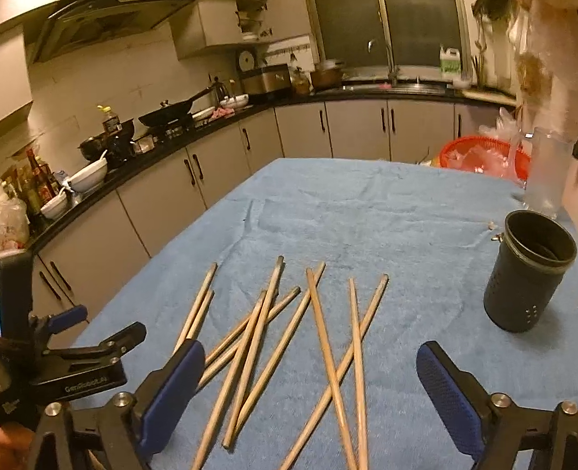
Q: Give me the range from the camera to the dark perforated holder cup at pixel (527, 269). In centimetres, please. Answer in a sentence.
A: Looking through the camera, the dark perforated holder cup at pixel (527, 269) is about 16.0 cm away.
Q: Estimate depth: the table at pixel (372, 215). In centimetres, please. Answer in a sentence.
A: Looking through the camera, the table at pixel (372, 215) is about 41.2 cm away.
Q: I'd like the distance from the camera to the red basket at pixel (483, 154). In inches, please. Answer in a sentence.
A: From the viewpoint of this photo, the red basket at pixel (483, 154) is 22.6 in away.
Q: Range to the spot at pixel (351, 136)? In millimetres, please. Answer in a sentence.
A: The range from the camera to the spot at pixel (351, 136) is 1518 mm.
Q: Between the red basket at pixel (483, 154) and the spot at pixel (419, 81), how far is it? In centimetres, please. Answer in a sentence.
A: From the spot at pixel (419, 81) to the red basket at pixel (483, 154) it is 127.4 cm.
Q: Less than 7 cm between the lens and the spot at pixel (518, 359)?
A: no
